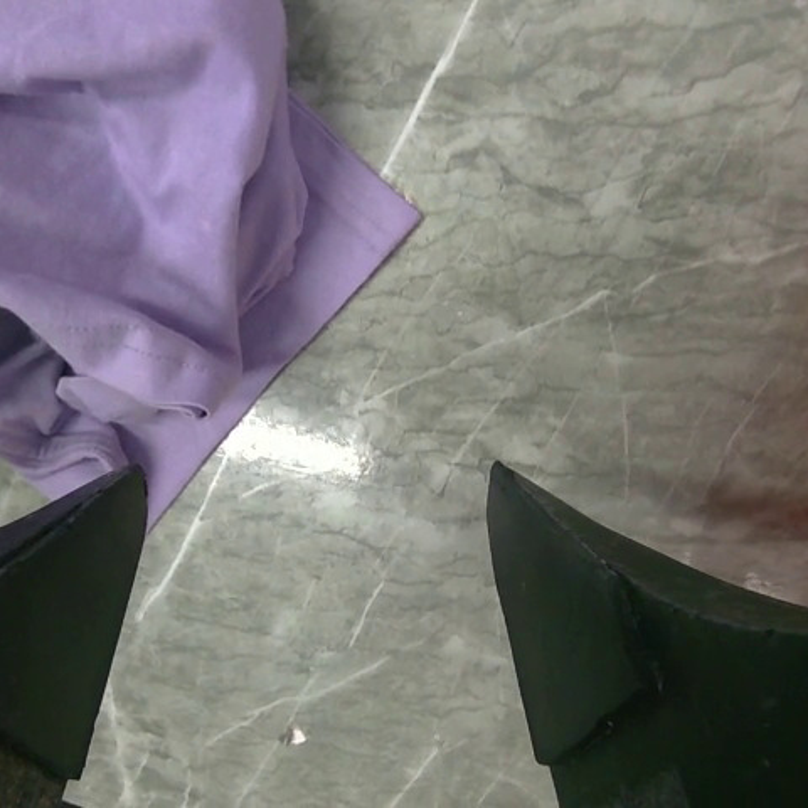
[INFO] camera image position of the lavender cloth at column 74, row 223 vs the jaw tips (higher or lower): higher
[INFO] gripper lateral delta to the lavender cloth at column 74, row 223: left: 7.3 centimetres
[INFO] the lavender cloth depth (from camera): 19.5 centimetres
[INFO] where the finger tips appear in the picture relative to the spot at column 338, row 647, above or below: above
